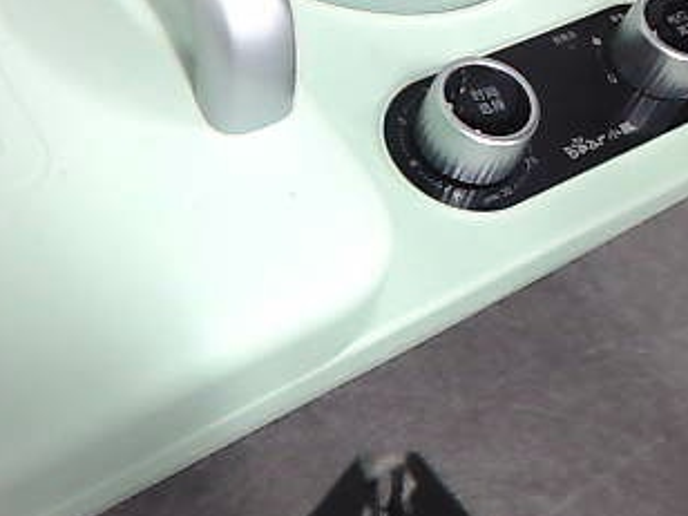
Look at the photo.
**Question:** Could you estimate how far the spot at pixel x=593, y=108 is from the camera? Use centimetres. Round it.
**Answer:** 32 centimetres.

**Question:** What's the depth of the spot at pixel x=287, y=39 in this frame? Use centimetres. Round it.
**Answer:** Depth: 23 centimetres.

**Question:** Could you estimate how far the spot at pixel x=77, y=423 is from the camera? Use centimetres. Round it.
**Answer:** That's 21 centimetres.

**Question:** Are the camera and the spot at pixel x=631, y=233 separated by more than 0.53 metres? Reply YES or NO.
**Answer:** NO

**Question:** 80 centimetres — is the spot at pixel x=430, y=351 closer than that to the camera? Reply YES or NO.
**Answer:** YES

